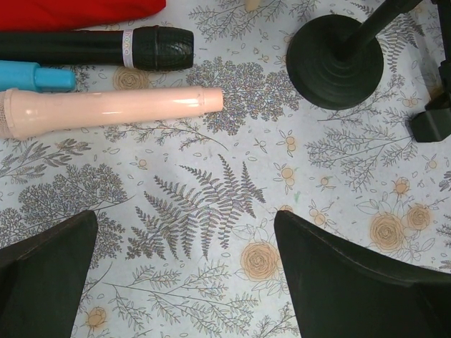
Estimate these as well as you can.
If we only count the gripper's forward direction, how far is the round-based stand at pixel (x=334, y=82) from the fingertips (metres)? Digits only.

0.209

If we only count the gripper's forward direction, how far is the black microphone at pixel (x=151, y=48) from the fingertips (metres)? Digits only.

0.205

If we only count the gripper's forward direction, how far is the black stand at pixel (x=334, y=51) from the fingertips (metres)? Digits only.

0.235

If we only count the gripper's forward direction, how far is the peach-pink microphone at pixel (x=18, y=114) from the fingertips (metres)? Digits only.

0.138

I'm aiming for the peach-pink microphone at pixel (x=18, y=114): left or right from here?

left

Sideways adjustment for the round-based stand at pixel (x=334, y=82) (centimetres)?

right: 15.7

